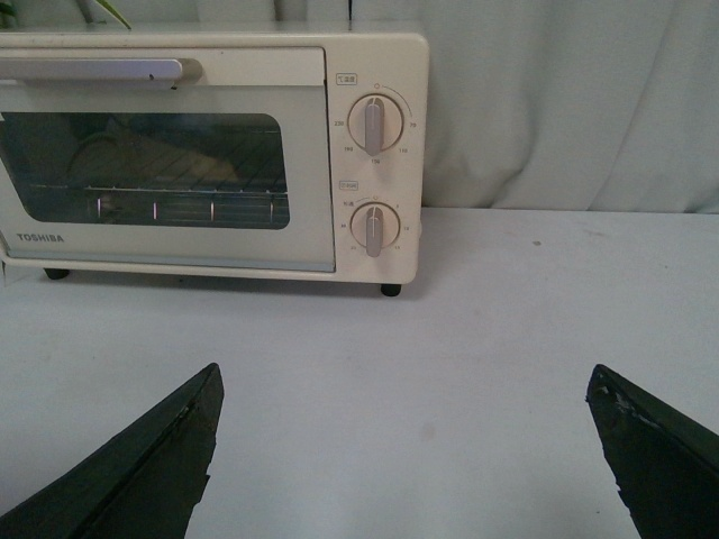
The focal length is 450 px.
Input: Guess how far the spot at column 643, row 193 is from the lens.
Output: 0.525 m
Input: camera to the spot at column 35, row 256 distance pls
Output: 0.383 m
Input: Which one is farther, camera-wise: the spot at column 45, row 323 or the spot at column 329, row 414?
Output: The spot at column 45, row 323
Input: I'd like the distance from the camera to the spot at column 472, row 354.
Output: 0.331 m
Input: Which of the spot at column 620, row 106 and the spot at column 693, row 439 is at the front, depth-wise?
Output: The spot at column 693, row 439
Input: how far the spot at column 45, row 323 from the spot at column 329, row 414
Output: 0.254 m
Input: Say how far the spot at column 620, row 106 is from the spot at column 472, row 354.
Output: 0.324 m
